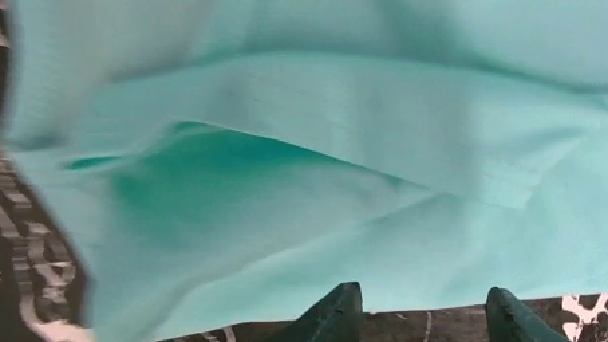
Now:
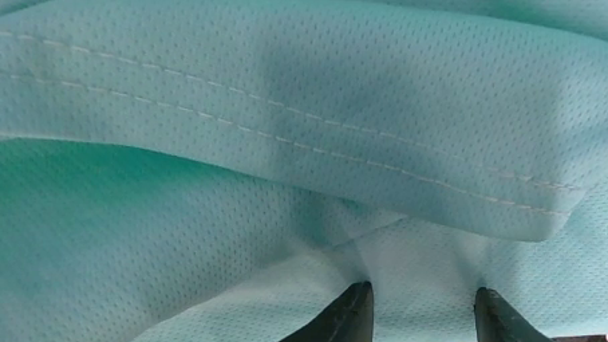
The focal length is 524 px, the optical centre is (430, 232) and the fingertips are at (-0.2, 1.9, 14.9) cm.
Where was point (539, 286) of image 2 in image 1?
[516, 259]
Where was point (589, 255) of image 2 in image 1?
[548, 234]
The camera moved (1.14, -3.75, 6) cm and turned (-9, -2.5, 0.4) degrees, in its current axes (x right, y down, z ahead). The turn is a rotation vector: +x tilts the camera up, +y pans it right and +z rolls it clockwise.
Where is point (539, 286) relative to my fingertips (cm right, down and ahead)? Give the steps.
Match in image 1: (516, 259)
Lens distortion: small
Corrected for the turn = (516, 259) rotated by (9, 2.5, -0.4) degrees = (540, 176)
Shift in y = 176 - 286 = -110 px
Pixels from centre = 176 - 232 = -56 px
Depth = (focal length × move down - pixels from centre × move ahead) / shift = (524 × (-3.75) - (-56) × 6) / (-110) = (-1965 - (-336)) / (-110) = -1629 / (-110) = 14.8 cm
Right of the camera = (x - centre x) × depth / focal length = (539 - 430) × 14.8 / 524 = 3.1 cm
Down from the camera = (y - centre y) × depth / focal length = (286 - 232) × 14.8 / 524 = 1.5 cm
From the fingertips = (right, down, depth) - fingertips = (3.1, 1.5, 14.8) - (-0.2, 1.9, 14.9) = (3.3, -0.4, -0.1) cm
Between the fingers? maybe
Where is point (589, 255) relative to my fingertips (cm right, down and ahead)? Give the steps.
Match in image 1: (548, 234)
Lens distortion: small
Corrected for the turn = (548, 234) rotated by (9, 2.5, -0.4) degrees = (574, 150)
Shift in y = 150 - 255 = -105 px
Pixels from centre = 150 - 232 = -82 px
Depth = (focal length × move down - pixels from centre × move ahead) / shift = (524 × (-3.75) - (-82) × 6) / (-105) = (-1965 - (-492)) / (-105) = -1473 / (-105) = 14.0 cm
Right of the camera = (x - centre x) × depth / focal length = (589 - 430) × 14.0 / 524 = 4.2 cm
Down from the camera = (y - centre y) × depth / focal length = (255 - 232) × 14.0 / 524 = 0.6 cm
From the fingertips = (right, down, depth) - fingertips = (4.2, 0.6, 14.0) - (-0.2, 1.9, 14.9) = (4.4, -1.3, -0.9) cm
Between the fingers? maybe
